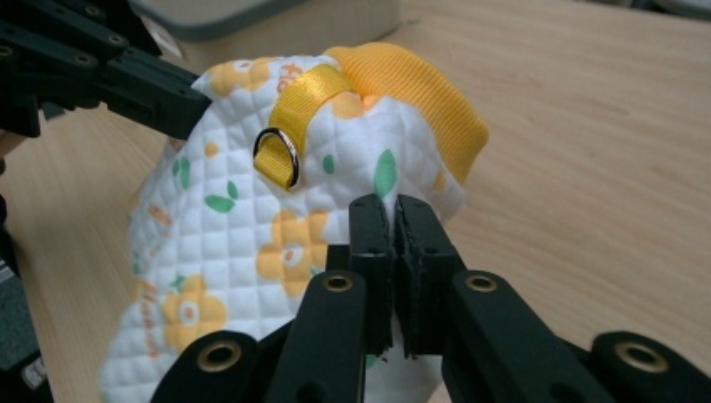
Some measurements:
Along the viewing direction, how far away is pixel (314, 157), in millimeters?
111 mm

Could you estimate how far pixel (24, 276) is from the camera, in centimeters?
24.9 cm

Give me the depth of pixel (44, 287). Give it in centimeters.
23.9 cm

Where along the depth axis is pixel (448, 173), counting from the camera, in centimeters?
14.0 cm

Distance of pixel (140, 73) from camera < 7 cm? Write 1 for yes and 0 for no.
0

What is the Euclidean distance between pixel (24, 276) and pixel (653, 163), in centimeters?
43.7 cm

